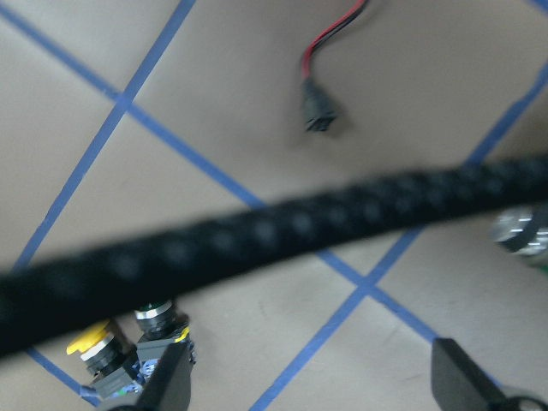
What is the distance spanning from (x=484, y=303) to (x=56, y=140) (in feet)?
1.100

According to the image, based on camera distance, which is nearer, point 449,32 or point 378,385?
point 449,32

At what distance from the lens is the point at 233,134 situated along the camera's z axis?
28.4 centimetres

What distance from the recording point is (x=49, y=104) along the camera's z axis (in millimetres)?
295

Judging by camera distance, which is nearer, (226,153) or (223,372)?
(226,153)

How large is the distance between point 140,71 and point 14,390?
287mm

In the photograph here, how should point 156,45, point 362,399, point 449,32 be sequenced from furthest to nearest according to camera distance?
point 362,399, point 156,45, point 449,32

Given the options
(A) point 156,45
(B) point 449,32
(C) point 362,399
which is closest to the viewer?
(B) point 449,32

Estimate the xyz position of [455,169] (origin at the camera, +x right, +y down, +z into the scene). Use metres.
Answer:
(0.122, -0.025, 0.272)

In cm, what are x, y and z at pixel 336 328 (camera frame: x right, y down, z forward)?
(4.5, 9.1, 29.7)

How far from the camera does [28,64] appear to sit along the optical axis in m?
0.293

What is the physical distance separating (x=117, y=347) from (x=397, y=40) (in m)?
0.306

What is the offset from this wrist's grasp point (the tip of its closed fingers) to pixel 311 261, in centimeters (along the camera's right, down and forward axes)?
(1.3, -1.7, 13.2)

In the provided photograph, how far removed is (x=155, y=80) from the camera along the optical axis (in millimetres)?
284

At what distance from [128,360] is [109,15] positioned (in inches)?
10.20

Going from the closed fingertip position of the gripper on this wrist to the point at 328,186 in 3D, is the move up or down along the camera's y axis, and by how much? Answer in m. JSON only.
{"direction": "up", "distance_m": 0.072}

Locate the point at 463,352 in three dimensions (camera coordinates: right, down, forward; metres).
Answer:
(0.062, 0.048, 0.131)

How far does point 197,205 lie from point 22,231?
14.4cm

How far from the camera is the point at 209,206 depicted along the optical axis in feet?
0.963

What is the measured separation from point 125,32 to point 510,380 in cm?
37.4

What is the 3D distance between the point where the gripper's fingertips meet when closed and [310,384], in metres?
0.166

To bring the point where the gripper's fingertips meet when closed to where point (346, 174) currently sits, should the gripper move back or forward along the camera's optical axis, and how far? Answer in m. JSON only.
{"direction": "forward", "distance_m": 0.119}

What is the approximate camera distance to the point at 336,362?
301 millimetres

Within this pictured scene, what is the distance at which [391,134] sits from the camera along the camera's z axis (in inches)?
10.71

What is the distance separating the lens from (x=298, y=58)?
27.1 cm

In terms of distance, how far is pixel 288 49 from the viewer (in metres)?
0.271
